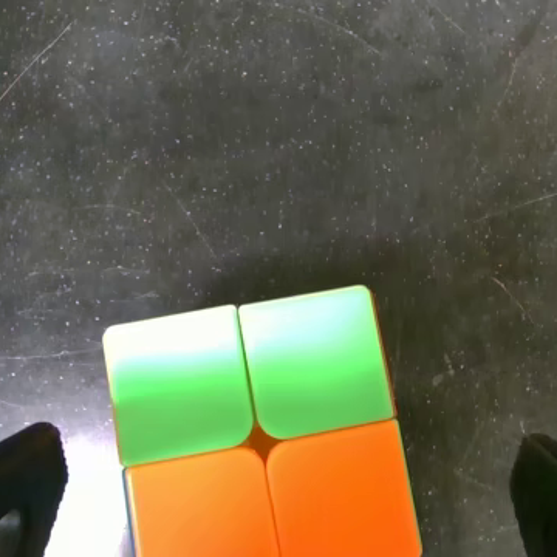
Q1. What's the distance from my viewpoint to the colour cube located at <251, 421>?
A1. 92 mm

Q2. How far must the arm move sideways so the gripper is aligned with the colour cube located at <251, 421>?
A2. left: 7 mm

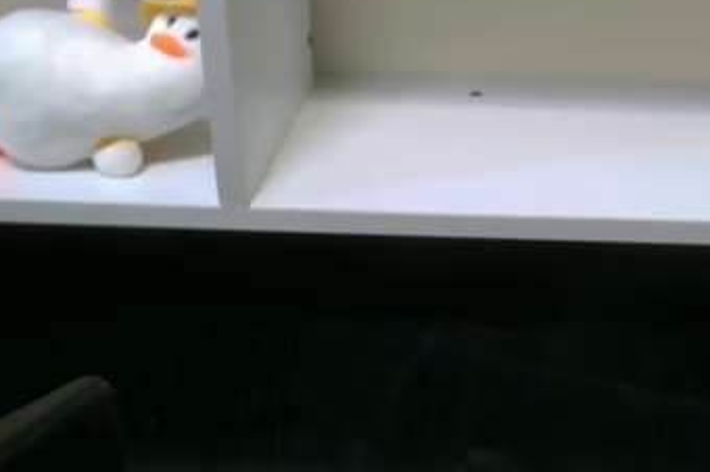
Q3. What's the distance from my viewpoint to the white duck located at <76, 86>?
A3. 321 mm

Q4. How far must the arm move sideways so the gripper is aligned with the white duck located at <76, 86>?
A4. left: 180 mm

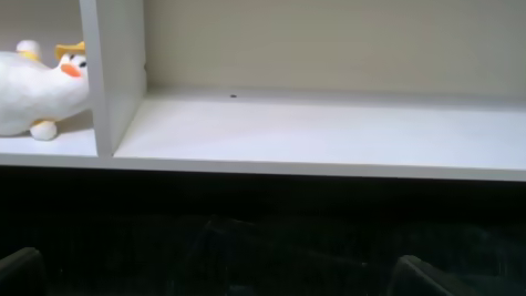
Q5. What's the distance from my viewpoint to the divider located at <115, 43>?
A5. 321 mm

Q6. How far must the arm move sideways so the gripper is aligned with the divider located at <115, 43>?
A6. left: 96 mm

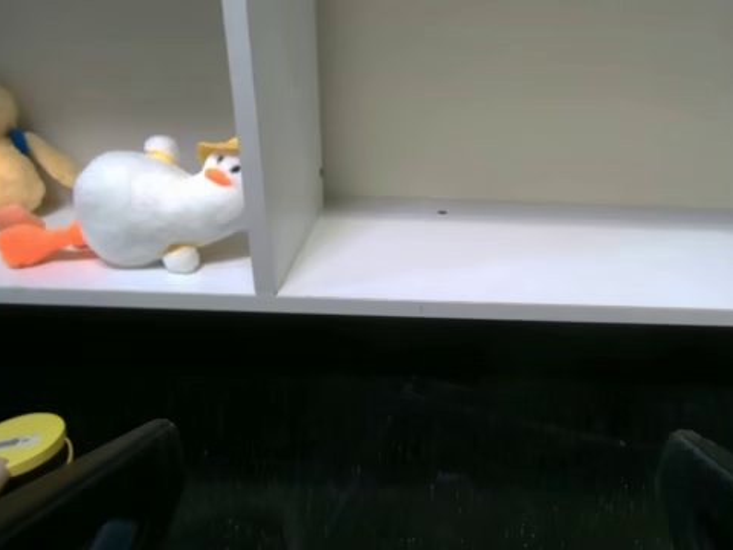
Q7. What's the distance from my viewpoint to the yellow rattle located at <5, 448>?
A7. 297 mm

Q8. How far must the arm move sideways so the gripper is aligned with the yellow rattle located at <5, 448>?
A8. left: 253 mm

